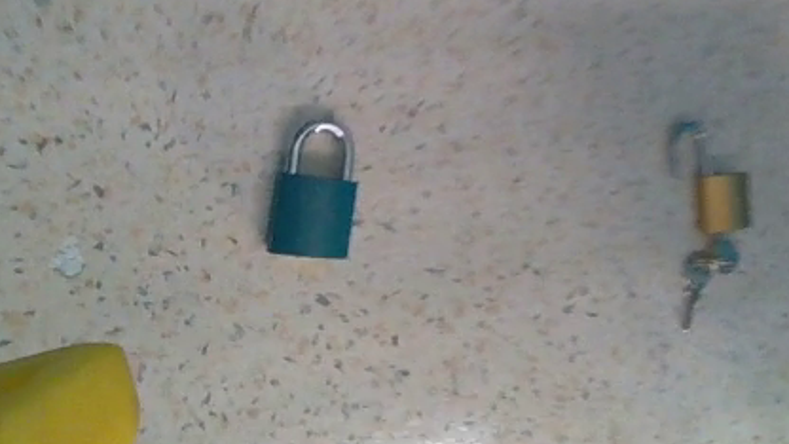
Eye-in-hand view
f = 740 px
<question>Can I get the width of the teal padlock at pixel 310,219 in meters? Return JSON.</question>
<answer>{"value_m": 0.024}</answer>
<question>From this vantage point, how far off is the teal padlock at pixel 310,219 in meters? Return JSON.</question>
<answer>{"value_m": 0.221}</answer>
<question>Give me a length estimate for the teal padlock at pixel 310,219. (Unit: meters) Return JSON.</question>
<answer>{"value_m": 0.043}</answer>
